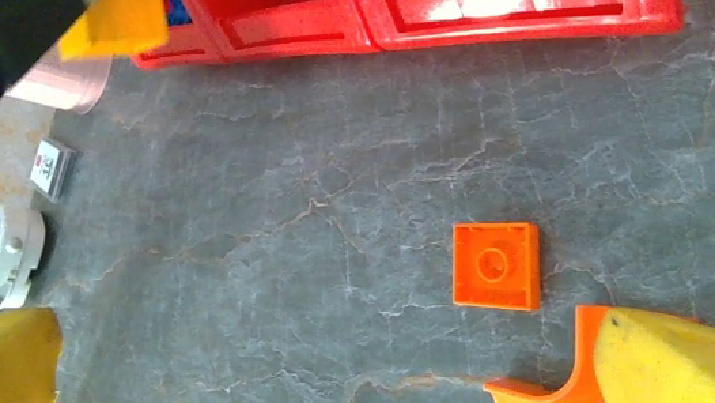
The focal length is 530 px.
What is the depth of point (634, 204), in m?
0.187
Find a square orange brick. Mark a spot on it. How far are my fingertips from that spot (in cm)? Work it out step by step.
Where the fingertips would meet: pixel (329, 334), depth: about 9.3 cm
Square orange brick: pixel (495, 255), depth: about 20.8 cm
Ahead = object depth - fingertip depth = 20.8 - 9.3 = 11.5 cm
Right of the fingertips: about 6.5 cm
Down from the fingertips: about 1.2 cm
Straight-line distance = sqrt(ahead^2 + right^2 + down^2) = sqrt(11.5^2 + 6.5^2 + 1.2^2) = 13.3 cm
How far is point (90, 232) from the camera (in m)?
0.478
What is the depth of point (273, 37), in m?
0.299
